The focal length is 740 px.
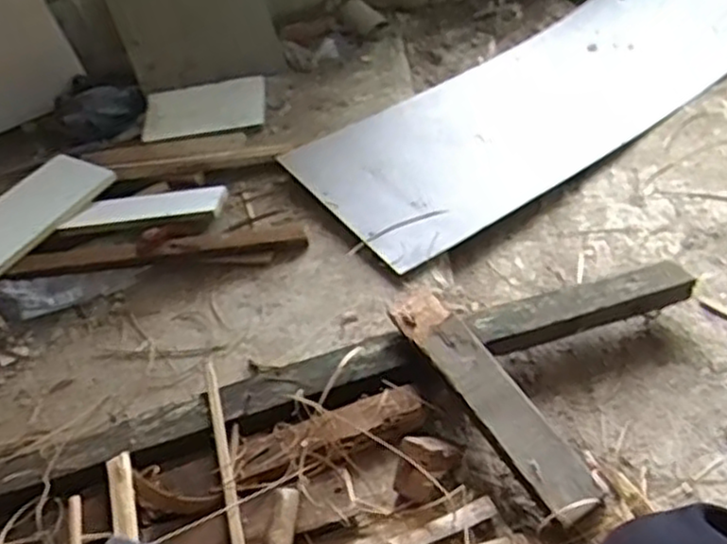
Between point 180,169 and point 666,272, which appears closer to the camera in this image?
point 666,272

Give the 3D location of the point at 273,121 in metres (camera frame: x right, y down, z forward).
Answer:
(-0.172, -0.289, 1.440)

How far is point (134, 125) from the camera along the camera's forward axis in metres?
1.471

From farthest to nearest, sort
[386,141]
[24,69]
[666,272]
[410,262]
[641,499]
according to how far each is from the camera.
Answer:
[24,69], [386,141], [410,262], [666,272], [641,499]

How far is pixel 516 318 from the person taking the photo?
38.93 inches

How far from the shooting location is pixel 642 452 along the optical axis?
907 millimetres

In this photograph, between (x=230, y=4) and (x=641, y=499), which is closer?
(x=641, y=499)

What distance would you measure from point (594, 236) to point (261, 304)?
533 millimetres

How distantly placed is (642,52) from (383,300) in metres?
0.780

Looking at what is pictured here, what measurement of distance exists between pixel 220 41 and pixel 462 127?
1.866ft

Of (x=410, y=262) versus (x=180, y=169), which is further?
(x=180, y=169)

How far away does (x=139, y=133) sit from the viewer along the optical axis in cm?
146.3

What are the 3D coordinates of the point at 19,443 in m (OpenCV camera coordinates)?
(-0.475, 0.237, 1.043)

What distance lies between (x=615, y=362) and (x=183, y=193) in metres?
0.763

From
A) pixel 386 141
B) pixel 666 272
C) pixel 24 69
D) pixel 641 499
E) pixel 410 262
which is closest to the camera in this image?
pixel 641 499

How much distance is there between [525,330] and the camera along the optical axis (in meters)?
0.979

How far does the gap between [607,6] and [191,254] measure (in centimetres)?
100.8

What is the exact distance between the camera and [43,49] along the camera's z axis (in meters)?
1.473

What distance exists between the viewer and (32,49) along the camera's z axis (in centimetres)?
146.7

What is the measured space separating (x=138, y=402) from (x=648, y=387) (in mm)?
700

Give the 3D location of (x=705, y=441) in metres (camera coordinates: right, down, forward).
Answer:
(0.426, 0.211, 0.900)

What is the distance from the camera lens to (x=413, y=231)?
3.834ft

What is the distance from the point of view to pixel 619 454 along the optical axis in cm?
90.5
